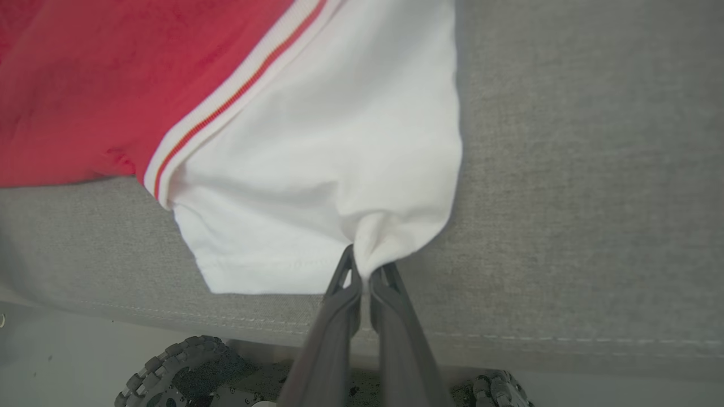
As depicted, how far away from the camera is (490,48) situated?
83 mm

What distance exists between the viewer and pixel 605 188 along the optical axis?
0.084 meters

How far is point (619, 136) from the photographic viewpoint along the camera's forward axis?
0.261ft

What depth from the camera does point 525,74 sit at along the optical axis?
0.082 meters

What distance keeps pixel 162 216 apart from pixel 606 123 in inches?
8.05

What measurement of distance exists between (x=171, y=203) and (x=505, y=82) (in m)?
0.154

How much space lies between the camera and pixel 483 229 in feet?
0.320

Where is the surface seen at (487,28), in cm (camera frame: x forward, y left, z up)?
(8.3, -3.8, 6.0)

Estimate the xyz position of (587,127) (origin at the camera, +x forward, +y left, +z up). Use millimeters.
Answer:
(82, -68, 30)

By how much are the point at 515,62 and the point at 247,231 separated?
0.123 metres

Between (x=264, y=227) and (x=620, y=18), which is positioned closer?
(x=620, y=18)

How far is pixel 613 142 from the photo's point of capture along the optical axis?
0.264ft

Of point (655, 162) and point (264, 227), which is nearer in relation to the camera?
point (655, 162)

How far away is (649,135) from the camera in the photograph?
3.02 inches

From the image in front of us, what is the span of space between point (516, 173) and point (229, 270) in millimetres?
132

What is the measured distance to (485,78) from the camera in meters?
0.086

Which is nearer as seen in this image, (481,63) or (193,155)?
(481,63)
